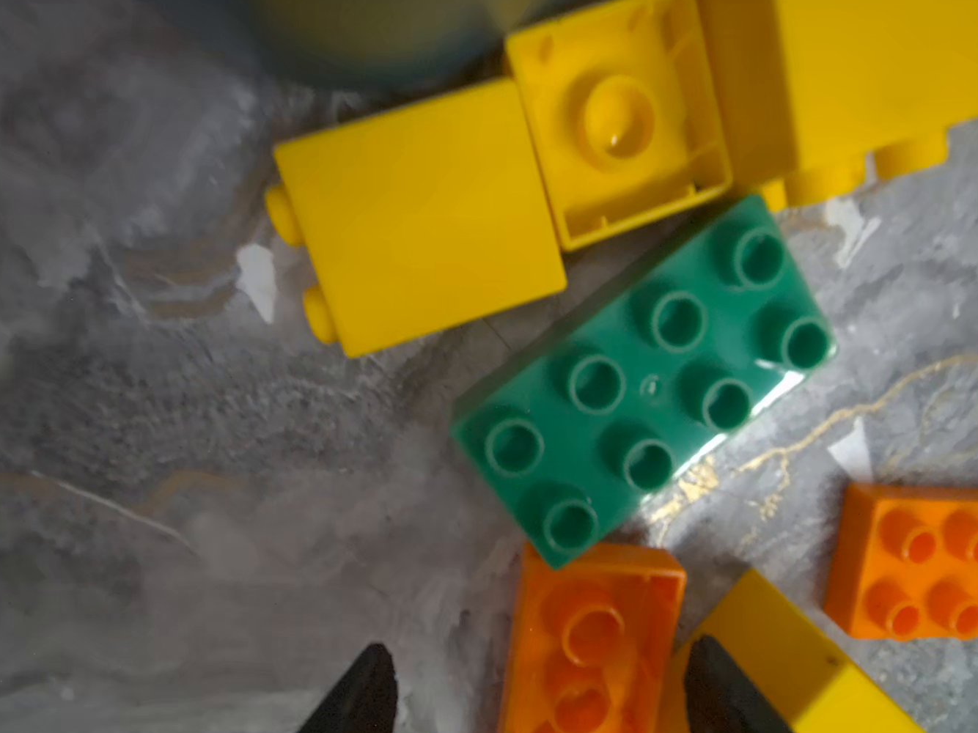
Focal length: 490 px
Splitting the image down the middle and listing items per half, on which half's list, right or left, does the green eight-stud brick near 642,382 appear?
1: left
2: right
2
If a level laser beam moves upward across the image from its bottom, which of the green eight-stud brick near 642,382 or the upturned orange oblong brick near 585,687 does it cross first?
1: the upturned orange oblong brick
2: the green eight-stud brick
1
